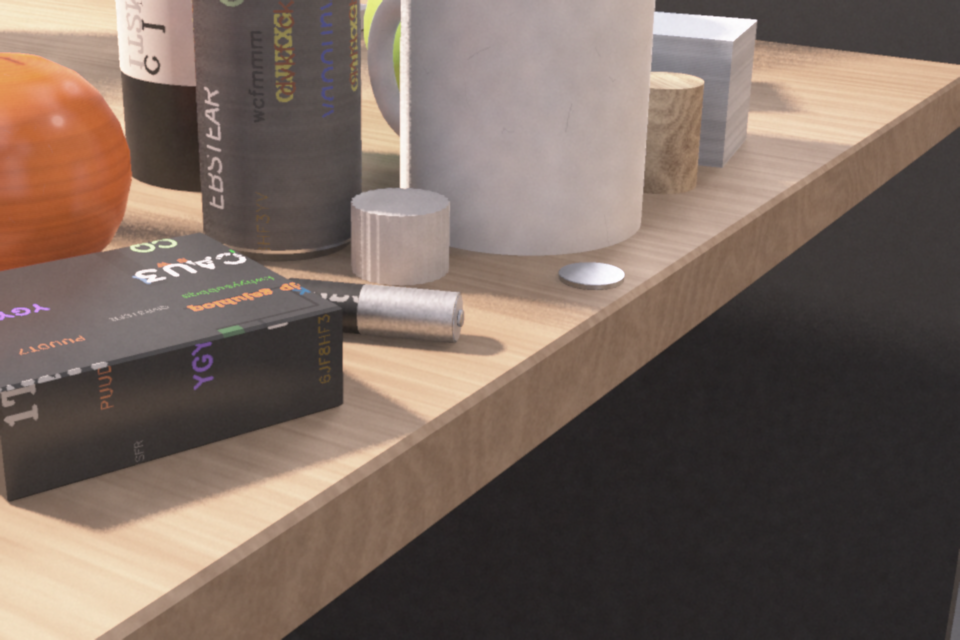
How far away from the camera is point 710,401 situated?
1077mm

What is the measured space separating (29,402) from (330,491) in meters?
0.068

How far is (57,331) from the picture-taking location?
342 millimetres

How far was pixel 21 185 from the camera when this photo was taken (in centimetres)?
40.5

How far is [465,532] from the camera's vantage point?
48.85 inches

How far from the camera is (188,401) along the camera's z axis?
342mm

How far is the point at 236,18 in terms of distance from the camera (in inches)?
17.43

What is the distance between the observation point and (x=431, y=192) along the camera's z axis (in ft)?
1.547

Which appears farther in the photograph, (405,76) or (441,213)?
(405,76)

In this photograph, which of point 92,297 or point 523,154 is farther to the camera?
point 523,154

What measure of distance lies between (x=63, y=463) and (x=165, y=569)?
4.5cm

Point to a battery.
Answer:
[393, 310]

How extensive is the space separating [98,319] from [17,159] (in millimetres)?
79

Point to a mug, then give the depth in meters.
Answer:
(521, 116), 0.468 meters

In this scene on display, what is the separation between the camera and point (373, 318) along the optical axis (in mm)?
408

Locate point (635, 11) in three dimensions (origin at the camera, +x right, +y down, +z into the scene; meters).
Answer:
(0.050, -0.099, 0.472)

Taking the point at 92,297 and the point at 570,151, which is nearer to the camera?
the point at 92,297

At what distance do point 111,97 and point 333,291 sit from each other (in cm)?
31.8

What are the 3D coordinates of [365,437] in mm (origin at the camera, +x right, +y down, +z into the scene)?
(-28, 28, 355)
